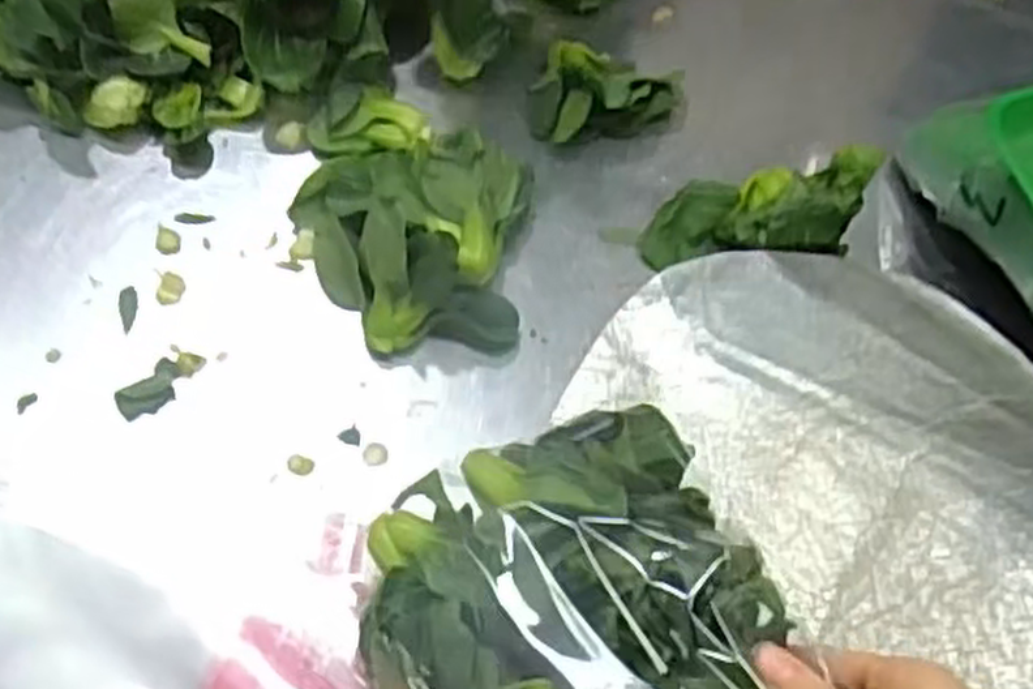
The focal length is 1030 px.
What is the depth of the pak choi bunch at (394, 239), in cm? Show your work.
Edges: (384, 91), (384, 357)
Actual size ≈ 15.2 cm
Size in the image = 357 - 91 = 266 px
Distance = focal length · actual size / size in the image = 1030 · 15.2 / 266 = 58.9 cm
